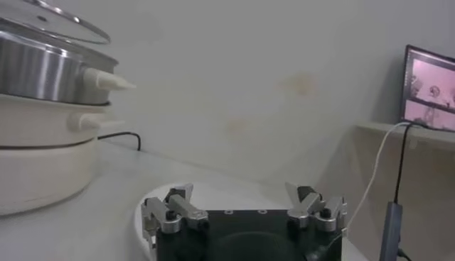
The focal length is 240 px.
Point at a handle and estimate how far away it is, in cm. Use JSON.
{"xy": [100, 80], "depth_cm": 30.3}
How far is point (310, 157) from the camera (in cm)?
72.7
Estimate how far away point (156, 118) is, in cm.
69.0
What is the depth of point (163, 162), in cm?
64.4
